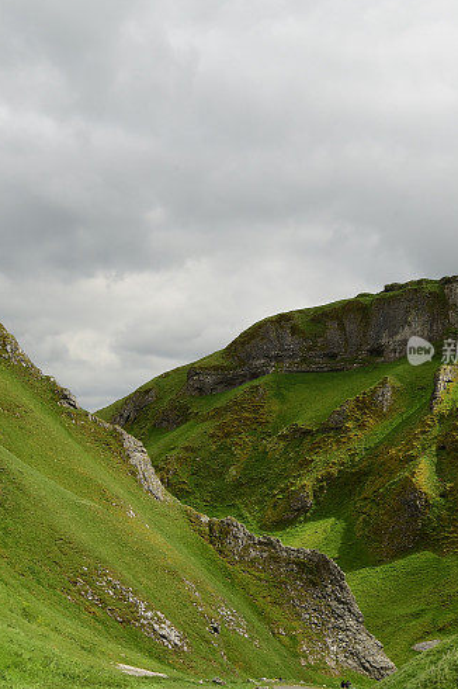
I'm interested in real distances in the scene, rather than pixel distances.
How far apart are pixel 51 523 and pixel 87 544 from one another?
4.28m

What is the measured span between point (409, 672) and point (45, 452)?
47910mm

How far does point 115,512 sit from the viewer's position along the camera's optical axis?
2861 inches

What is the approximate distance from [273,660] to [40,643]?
4191cm

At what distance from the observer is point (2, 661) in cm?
3268

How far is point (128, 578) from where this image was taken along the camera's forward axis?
60.2 m

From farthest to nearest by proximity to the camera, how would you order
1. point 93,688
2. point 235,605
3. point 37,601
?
point 235,605, point 37,601, point 93,688

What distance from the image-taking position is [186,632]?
60.6m

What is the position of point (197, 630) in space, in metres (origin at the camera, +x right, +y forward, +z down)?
(-3.27, 62.57, 30.29)

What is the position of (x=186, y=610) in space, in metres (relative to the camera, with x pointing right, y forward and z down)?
(-4.54, 63.74, 28.70)

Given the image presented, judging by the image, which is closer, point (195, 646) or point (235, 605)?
point (195, 646)

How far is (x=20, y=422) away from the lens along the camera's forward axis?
248ft

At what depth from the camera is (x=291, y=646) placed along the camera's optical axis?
79115mm

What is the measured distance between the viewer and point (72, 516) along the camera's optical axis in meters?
63.7

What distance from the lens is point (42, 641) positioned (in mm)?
40382

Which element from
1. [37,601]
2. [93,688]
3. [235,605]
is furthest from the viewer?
[235,605]

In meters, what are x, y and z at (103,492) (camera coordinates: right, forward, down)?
(-15.65, 74.98, 18.72)

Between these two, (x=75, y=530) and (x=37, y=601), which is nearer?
(x=37, y=601)

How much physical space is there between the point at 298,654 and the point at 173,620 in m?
27.0

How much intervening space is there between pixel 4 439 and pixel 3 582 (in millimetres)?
25223

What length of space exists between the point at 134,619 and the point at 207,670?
29.9 ft

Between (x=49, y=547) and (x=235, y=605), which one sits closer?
(x=49, y=547)

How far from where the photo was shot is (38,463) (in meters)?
72.1
